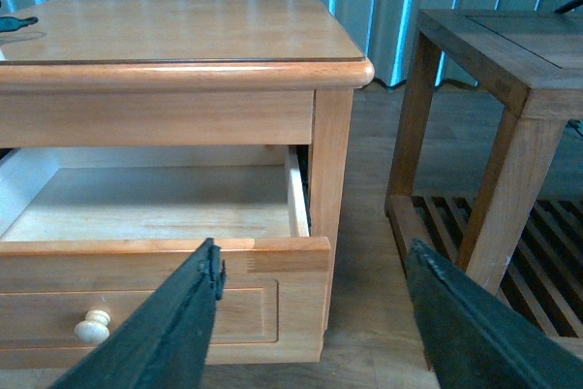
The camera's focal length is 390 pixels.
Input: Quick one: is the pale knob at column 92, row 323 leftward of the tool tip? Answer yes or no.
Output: Yes.
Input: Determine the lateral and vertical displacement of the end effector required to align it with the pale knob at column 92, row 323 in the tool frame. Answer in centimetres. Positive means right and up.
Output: (-15.1, -19.1)
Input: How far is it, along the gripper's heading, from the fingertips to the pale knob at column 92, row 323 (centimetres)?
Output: 12.0
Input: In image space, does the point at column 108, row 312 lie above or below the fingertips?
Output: Below.
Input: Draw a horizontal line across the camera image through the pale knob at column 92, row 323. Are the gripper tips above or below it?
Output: Above.
